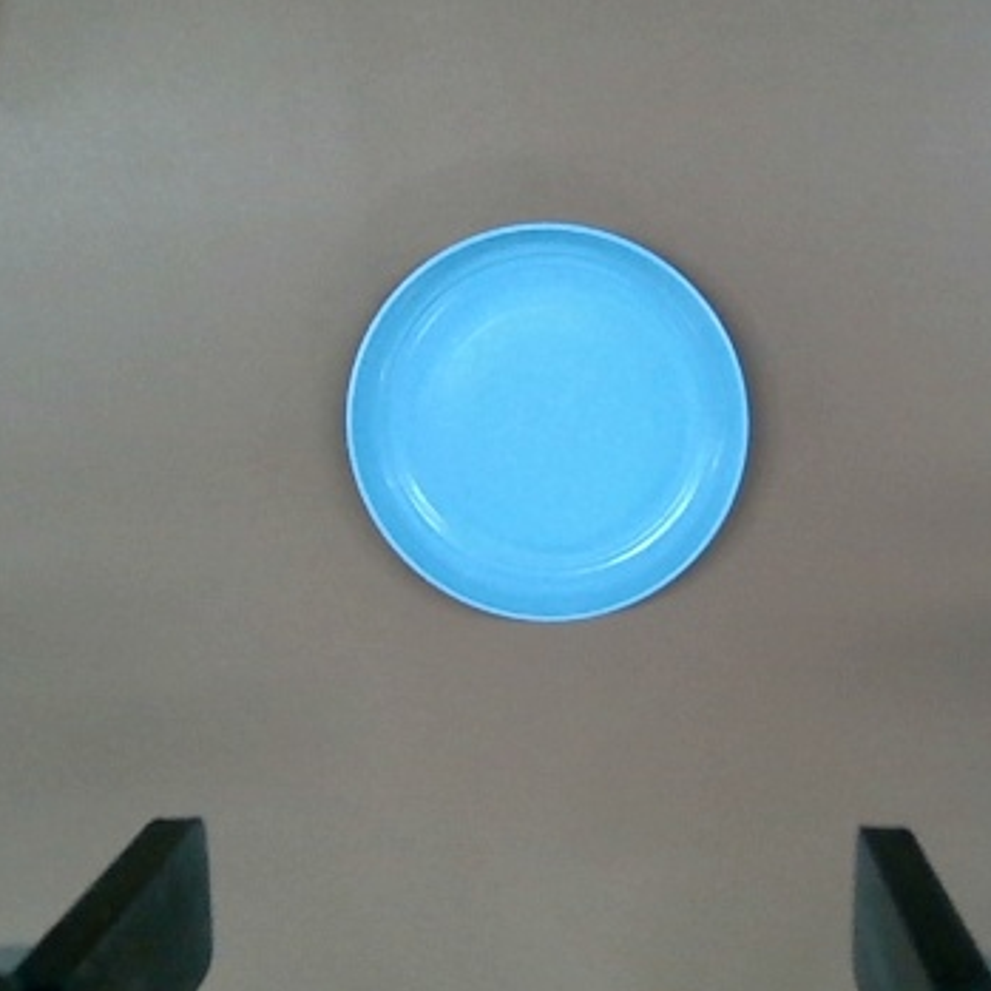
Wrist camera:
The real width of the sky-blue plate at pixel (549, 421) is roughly 0.20 meters.
